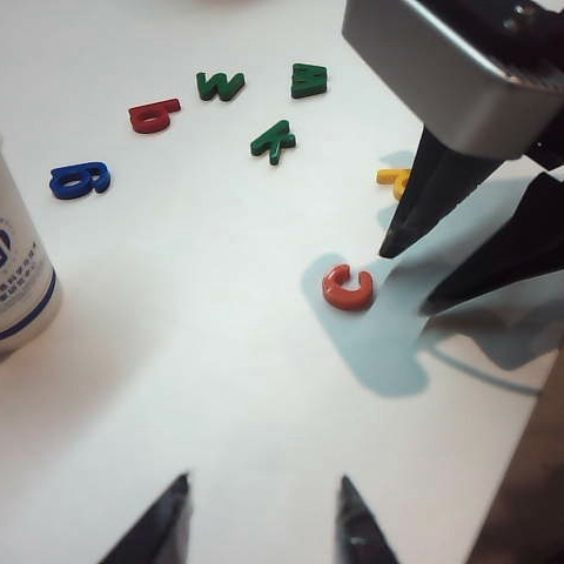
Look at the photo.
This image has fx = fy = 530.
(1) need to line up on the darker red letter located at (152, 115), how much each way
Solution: 9.6 centimetres left / 0.8 centimetres up
